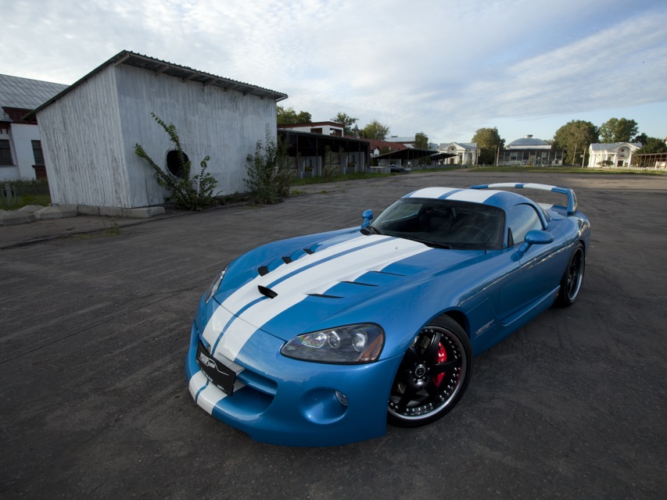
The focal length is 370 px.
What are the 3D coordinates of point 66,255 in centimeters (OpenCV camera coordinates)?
(-448, 10, 630)

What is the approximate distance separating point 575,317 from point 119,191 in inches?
455

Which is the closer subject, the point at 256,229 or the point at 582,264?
the point at 582,264

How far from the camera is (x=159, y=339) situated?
3.20m

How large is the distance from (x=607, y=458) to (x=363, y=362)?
137 centimetres

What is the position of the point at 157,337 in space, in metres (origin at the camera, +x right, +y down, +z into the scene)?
(-1.52, 0.76, 3.23)

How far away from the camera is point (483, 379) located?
261 cm

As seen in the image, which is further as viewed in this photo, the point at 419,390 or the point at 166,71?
the point at 166,71

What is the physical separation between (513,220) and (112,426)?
3278mm

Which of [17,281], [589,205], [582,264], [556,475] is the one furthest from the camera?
[589,205]

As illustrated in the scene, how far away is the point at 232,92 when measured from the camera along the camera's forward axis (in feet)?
46.7

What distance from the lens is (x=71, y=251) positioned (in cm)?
665

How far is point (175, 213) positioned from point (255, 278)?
32.1ft

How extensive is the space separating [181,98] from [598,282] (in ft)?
41.0

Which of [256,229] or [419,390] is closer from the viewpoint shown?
[419,390]

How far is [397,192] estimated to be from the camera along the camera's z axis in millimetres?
18407

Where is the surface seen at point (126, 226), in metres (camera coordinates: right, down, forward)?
(-5.13, -0.57, 9.29)

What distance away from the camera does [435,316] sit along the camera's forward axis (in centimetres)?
204

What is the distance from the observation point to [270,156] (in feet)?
50.5

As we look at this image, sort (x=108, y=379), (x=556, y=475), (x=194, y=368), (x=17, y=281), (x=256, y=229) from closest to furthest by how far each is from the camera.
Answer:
(x=556, y=475), (x=194, y=368), (x=108, y=379), (x=17, y=281), (x=256, y=229)

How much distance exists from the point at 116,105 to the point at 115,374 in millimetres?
10097

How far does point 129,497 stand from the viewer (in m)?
1.70

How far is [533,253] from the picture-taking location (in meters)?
3.07
